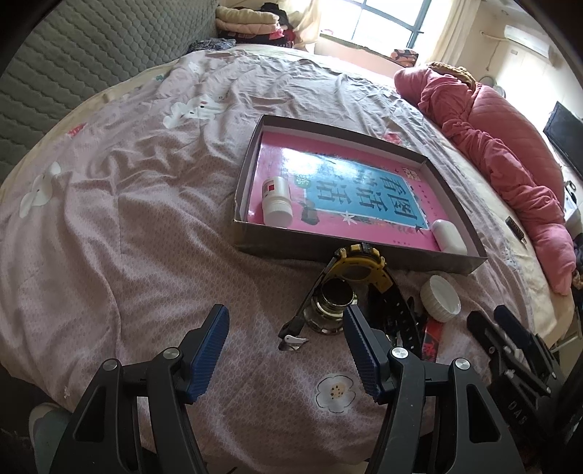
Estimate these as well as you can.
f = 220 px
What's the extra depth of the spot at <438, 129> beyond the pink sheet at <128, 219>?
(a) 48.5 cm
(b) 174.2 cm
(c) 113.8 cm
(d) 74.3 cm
(a)
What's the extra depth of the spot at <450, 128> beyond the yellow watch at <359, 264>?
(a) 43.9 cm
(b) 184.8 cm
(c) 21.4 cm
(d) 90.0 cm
(a)
